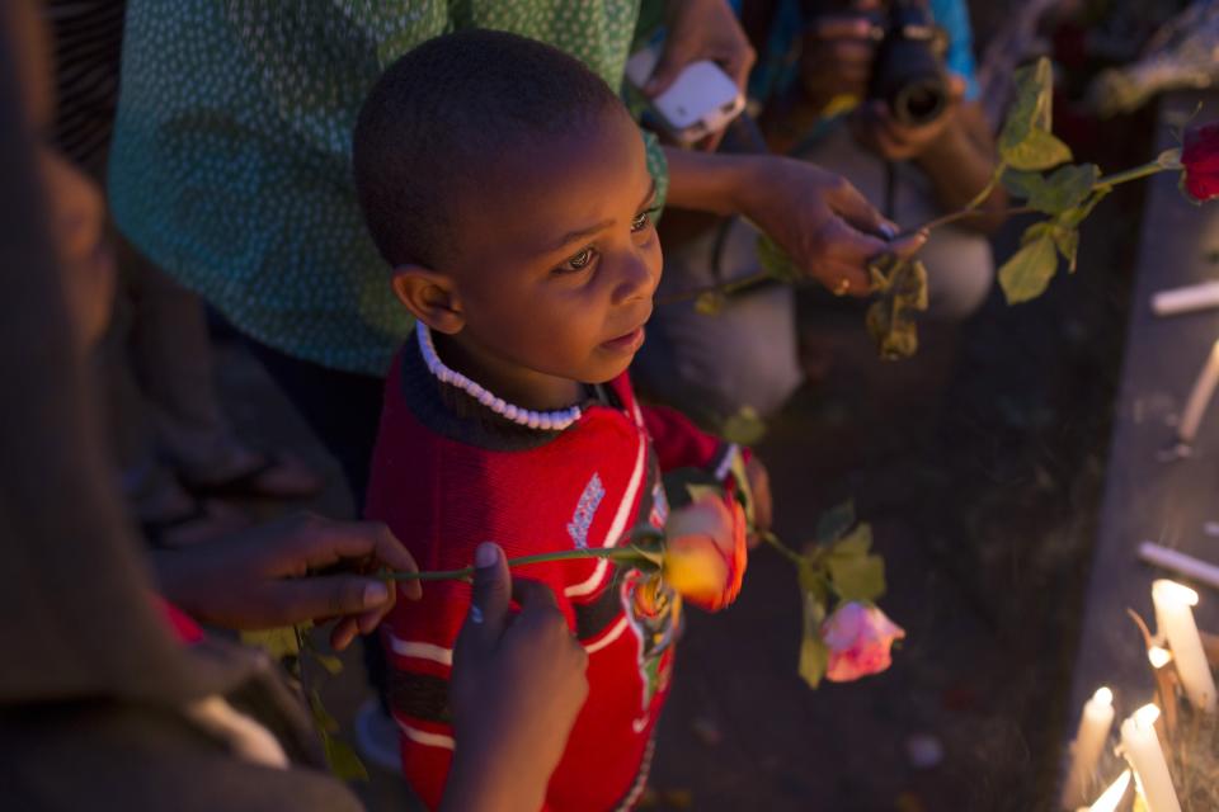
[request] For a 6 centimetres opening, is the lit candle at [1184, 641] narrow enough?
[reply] Yes.
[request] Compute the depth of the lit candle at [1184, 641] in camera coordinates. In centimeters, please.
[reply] 111.1
